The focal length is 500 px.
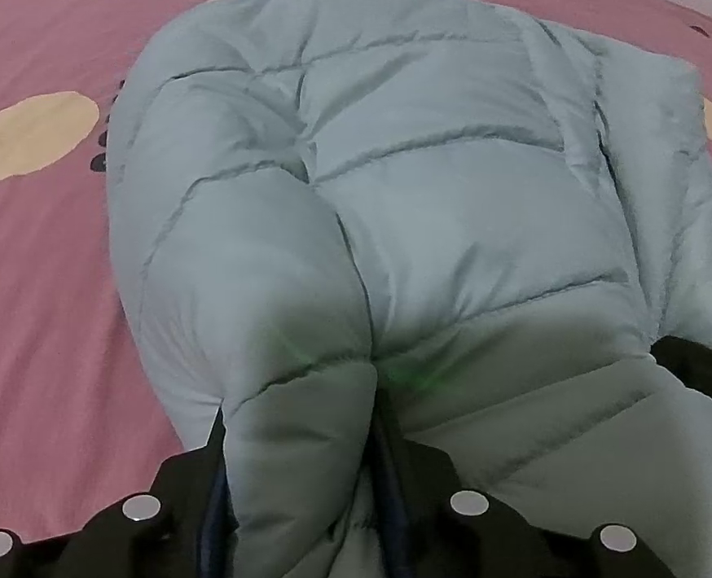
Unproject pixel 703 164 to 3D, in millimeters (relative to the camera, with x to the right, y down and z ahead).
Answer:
(126, -44, 144)

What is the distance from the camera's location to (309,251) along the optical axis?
0.102m

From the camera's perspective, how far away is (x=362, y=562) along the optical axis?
0.261 feet

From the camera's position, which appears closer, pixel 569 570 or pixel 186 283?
pixel 569 570

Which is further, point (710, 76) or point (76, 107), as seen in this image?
point (710, 76)

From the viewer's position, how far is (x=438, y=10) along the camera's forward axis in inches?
6.36

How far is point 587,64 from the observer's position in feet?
0.530

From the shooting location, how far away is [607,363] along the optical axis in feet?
0.390

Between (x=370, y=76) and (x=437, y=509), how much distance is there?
0.117m

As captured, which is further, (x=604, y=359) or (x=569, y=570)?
(x=604, y=359)

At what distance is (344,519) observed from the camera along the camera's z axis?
0.086 meters

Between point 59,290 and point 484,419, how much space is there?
180mm

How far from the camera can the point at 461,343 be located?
0.116 m

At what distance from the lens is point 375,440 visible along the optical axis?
0.307 ft

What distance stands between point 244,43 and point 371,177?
0.066 meters

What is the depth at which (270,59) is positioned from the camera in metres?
0.140

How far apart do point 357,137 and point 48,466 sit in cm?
14.9

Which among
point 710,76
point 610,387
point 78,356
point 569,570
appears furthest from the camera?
point 710,76

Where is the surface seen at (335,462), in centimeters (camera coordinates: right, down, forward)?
(-0.3, 3.1, 8.7)

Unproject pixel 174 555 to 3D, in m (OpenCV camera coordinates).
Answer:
(-0.026, 0.040, 0.064)

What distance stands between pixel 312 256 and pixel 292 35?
3.48 inches

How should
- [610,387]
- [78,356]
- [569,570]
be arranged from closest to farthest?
1. [569,570]
2. [610,387]
3. [78,356]

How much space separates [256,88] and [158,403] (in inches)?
4.44
